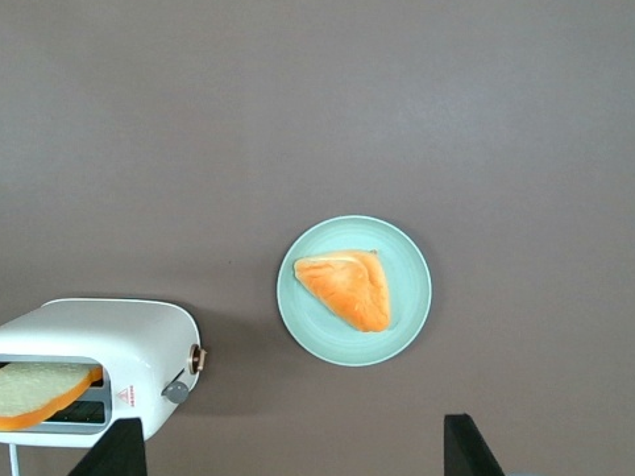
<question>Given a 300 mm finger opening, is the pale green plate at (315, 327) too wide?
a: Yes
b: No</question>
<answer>b</answer>
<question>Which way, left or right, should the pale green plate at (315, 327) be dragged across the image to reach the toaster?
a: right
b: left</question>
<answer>b</answer>
